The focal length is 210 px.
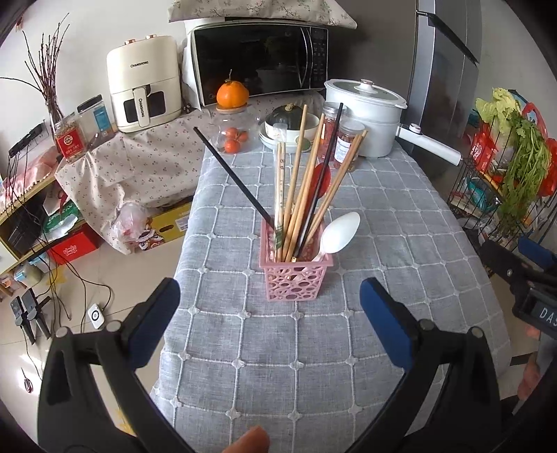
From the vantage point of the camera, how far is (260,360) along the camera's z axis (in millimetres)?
222

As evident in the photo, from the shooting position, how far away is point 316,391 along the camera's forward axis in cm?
19.0

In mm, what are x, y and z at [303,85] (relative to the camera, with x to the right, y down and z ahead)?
(116, -455, 618)

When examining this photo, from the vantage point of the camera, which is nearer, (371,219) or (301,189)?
(301,189)

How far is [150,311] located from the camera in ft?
0.239

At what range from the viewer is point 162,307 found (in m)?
0.082

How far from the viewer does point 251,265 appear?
326 mm

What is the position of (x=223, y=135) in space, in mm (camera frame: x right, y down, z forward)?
(-119, -219, 519)

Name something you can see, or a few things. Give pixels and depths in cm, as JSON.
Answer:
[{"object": "pink basket", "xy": [295, 275], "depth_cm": 22.9}, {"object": "chopsticks", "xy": [305, 186], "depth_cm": 24.3}, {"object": "cream air fryer", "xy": [143, 83], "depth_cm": 43.2}, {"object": "worktop", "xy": [383, 223], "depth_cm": 37.4}, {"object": "white spoon", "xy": [340, 229], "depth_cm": 20.1}]

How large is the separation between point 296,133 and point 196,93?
0.325 meters

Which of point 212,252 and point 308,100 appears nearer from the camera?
point 212,252

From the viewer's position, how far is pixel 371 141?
47.7 cm

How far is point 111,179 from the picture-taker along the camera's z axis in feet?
1.712

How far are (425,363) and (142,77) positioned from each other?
0.706m

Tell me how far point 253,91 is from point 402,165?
0.492 metres

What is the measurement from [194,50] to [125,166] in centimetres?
39.2

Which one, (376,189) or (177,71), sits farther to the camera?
(177,71)

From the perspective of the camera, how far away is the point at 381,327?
79 mm
